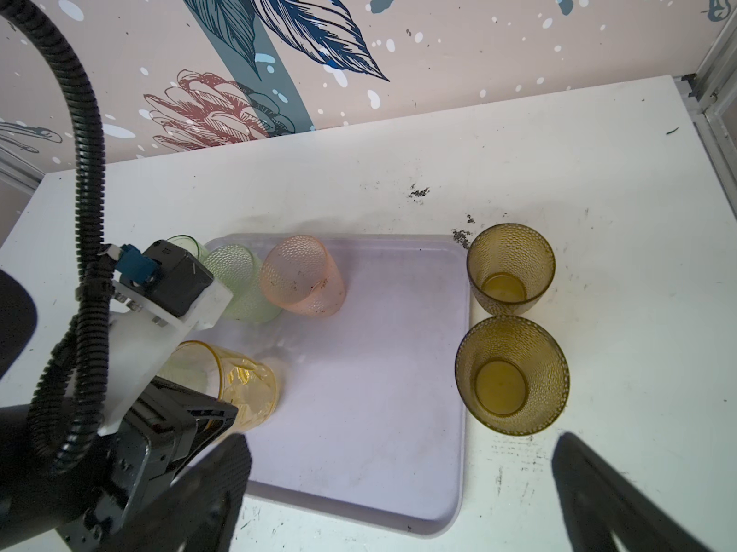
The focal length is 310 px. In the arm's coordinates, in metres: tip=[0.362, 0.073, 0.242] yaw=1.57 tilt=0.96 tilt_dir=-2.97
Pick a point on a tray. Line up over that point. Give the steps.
Tray: at (358, 447)
Going straight down, the gripper lands at: (454, 442)
Gap right in the picture ≈ -0.094 m
Gap up in the picture ≈ -0.003 m
Picture right, in the arm's axes = (cos(yaw), sin(yaw)) = (cos(1.57), sin(1.57)) = (0.001, 1.000)
Picture up, in the arm's axes = (-sin(yaw), cos(yaw)) = (-1.000, 0.001)
Move = gap right × picture right + gap up × picture up = -0.094 × (0.001, 1.000) + (-0.003) × (-1.000, 0.001) = (0.003, -0.094) m
Goal = tip + move = (0.362, 0.073) + (0.003, -0.094) = (0.365, -0.021) m
Length of the move = √(0.003² + (-0.094)²) = 0.094 m
Lined up to begin with (within 0.02 m)? 0.094 ≥ 0.02, so no
